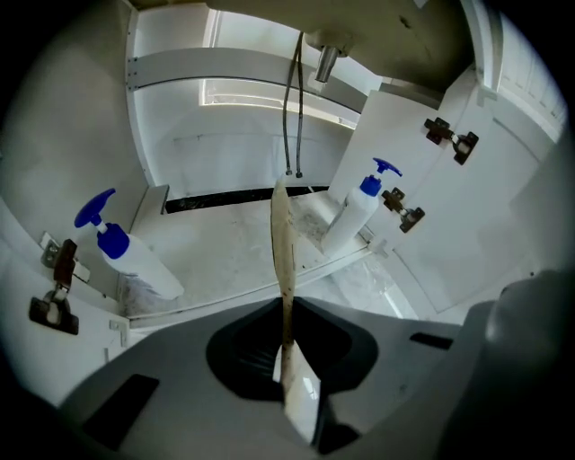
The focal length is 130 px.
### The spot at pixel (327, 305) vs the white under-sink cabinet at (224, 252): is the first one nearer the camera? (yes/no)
Yes.

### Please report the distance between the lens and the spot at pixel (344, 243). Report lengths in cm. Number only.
24.0

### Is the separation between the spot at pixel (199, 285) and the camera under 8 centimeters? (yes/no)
No.

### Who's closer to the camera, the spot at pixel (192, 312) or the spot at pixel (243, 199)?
spot at pixel (192, 312)

